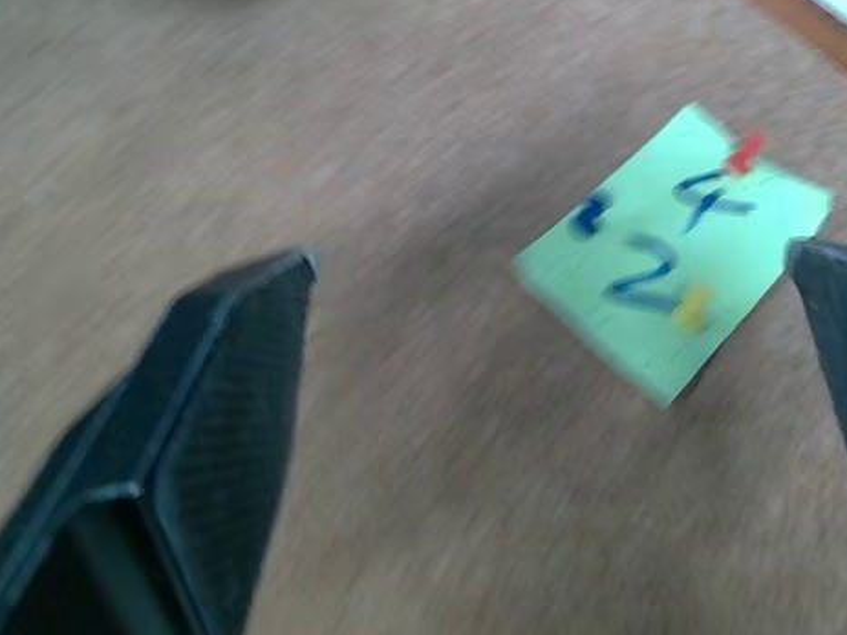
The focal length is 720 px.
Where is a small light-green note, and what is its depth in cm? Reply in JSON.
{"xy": [677, 249], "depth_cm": 19.0}
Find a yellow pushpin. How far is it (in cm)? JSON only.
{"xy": [692, 310], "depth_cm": 18.1}
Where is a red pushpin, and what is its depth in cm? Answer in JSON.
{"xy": [745, 150], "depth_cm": 20.9}
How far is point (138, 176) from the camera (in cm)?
19.1
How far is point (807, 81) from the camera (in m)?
0.228
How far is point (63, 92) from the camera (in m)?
0.204
